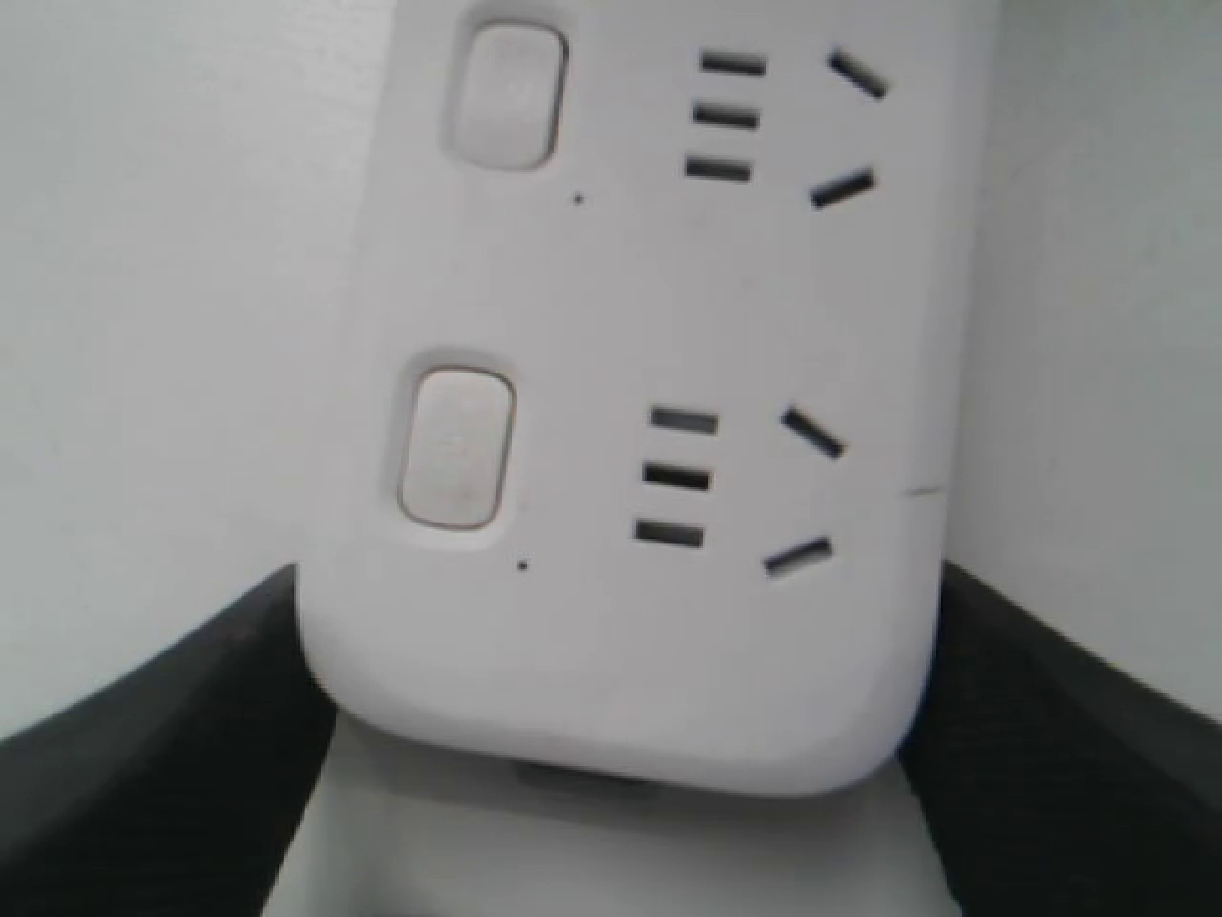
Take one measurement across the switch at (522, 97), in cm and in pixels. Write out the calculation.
True size ~ 1.1 cm
Endpoints: (461, 88), (559, 103)
Size in pixels = sqrt((559 - 461)**2 + (103 - 88)**2) = 99 px
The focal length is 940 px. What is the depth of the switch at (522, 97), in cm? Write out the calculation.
Depth = focal length * true size / size in pixels = 940 * 1.1 / 99 = 10.4 cm
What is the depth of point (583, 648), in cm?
9.6
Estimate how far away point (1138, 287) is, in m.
0.132
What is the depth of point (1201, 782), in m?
0.072
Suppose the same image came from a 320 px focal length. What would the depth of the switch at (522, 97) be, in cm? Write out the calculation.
Depth = focal length * true size / size in pixels = 320 * 1.1 / 99 = 3.6 cm
